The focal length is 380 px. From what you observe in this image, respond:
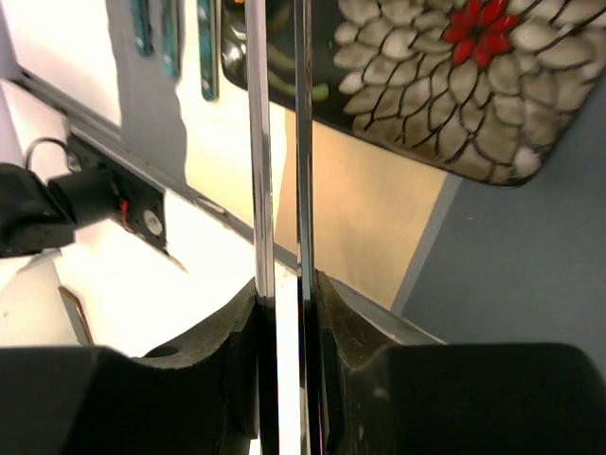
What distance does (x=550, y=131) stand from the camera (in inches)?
5.63

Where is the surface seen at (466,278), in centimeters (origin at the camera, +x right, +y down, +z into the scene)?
(9.1, 2.7, 21.1)

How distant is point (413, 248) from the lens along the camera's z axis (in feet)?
0.736

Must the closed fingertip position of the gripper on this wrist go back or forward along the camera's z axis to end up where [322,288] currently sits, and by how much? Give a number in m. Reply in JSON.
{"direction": "back", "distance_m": 0.029}

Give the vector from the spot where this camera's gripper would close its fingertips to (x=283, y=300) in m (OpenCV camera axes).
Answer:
(-0.014, 0.043, 0.180)

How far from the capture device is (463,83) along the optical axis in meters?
0.165

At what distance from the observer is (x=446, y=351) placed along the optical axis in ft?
0.110

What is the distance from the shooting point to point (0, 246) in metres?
0.341

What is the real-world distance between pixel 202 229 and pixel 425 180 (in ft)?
0.781

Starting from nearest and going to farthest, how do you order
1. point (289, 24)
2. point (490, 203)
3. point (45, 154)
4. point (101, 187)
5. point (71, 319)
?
point (490, 203), point (289, 24), point (101, 187), point (45, 154), point (71, 319)

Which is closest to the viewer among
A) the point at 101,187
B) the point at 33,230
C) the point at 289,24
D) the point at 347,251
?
the point at 289,24

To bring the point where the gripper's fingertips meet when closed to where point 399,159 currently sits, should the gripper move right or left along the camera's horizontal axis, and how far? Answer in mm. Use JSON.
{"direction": "right", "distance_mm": 57}

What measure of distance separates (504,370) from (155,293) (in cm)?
53.8

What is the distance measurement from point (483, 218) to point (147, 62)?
0.285 meters

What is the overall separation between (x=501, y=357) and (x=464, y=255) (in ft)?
0.613

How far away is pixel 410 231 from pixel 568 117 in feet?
0.329

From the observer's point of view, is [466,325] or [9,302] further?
[9,302]

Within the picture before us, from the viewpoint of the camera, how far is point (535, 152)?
148mm

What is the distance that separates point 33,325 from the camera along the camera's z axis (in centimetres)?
78.1

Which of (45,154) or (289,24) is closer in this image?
(289,24)

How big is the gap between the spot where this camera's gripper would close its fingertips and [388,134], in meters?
0.090

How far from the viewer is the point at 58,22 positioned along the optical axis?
378 mm

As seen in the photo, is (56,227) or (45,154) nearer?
(56,227)

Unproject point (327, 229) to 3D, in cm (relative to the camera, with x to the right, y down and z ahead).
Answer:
(1.5, 0.0, 26.1)

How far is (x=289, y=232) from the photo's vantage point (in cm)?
28.9

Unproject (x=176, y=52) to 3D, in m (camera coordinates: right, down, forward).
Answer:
(-0.096, -0.133, 0.279)

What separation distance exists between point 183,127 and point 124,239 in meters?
0.256
